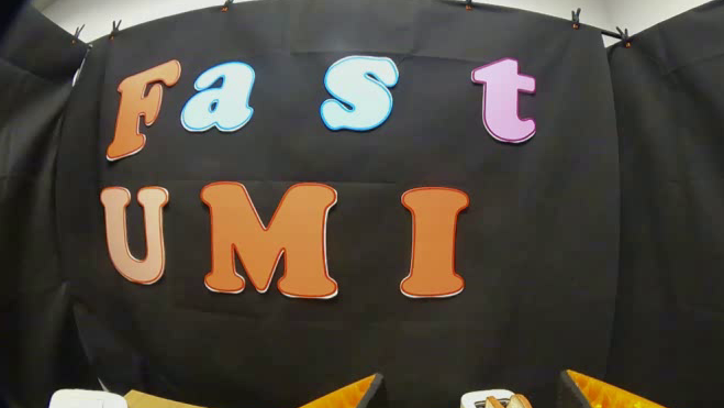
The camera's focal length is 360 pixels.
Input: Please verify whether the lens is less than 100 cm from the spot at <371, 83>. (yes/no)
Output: Yes.
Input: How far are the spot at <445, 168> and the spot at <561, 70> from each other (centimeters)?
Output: 49.1 cm.
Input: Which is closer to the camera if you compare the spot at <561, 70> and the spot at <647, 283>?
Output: The spot at <647, 283>.
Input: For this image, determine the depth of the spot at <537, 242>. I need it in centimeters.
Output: 79.3 cm.
